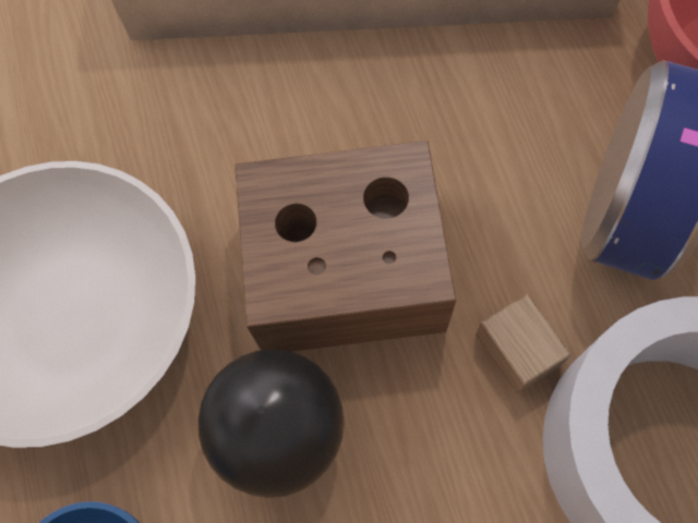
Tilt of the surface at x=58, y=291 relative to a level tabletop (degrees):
0
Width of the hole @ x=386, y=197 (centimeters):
1.9
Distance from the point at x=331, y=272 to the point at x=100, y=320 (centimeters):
11.4
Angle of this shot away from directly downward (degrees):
21
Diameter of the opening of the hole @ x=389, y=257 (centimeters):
0.6
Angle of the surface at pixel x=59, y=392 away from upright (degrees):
66
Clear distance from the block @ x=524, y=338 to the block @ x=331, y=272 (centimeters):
1.3
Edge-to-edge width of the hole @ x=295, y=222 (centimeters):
1.7
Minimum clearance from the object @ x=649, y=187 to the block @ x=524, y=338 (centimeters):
2.9
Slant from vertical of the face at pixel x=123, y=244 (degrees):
65
